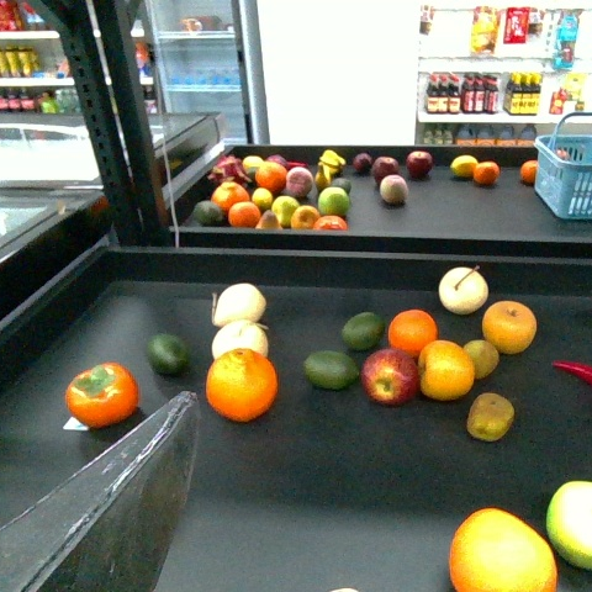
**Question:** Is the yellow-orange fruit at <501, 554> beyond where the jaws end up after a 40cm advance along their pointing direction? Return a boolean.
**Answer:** False

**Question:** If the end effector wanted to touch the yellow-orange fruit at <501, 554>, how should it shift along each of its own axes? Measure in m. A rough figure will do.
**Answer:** Right: 0.12m, then down: 0.35m, then forward: 0.19m

